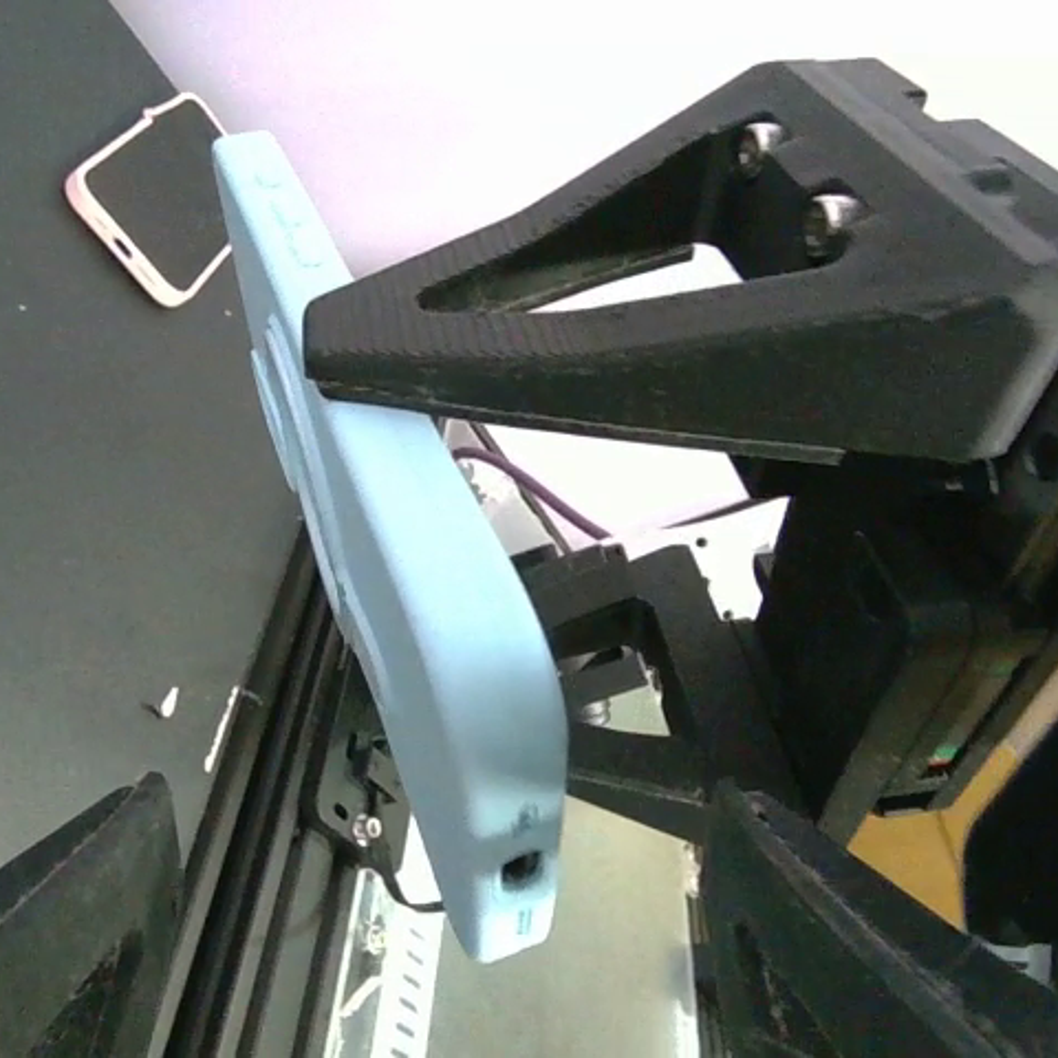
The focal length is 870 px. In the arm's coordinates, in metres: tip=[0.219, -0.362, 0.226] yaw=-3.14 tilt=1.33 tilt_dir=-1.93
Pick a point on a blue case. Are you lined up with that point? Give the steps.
Blue case: pixel (437, 618)
Where the gripper would land if it went straight down: (443, 834)
Offset right in the image: about -0.021 m
Offset up in the image: about 0.011 m
Image right, in the arm's axes = (cos(yaw), sin(yaw)) = (cos(-3.14), sin(-3.14)) = (-1.000, -0.002)
Image up, in the arm's axes = (-sin(yaw), cos(yaw)) = (0.002, -1.000)
Move = offset right * image right + offset up * image up = -0.021 * (-1.000, -0.002) + 0.011 * (0.002, -1.000) = (0.021, -0.011) m
New position = tip + move = (0.219, -0.362) + (0.021, -0.011) = (0.240, -0.373) m
Distance to move = sqrt(0.021^2 + (-0.011)^2) = 0.024 m
Lined up (within 0.02 m)? 0.024 >= 0.02, so no
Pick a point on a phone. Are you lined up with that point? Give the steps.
Phone: pixel (142, 192)
Where the gripper would land if it went straight down: (443, 834)
Offset right in the image: about 0.015 m (as if seen from straight overhead; perspective puts the point's pixel left of the landing spot)
Offset up in the image: about 0.368 m
Image right, in the arm's axes = (cos(yaw), sin(yaw)) = (cos(-3.14), sin(-3.14)) = (-1.000, -0.002)
Image up, in the arm's axes = (-sin(yaw), cos(yaw)) = (0.002, -1.000)
Move = offset right * image right + offset up * image up = 0.015 * (-1.000, -0.002) + 0.368 * (0.002, -1.000) = (-0.014, -0.368) m
New position = tip + move = (0.219, -0.362) + (-0.014, -0.368) = (0.205, -0.730) m
Distance to move = sqrt((-0.014)^2 + (-0.368)^2) = 0.368 m
Lined up (within 0.02 m)? 0.368 >= 0.02, so no
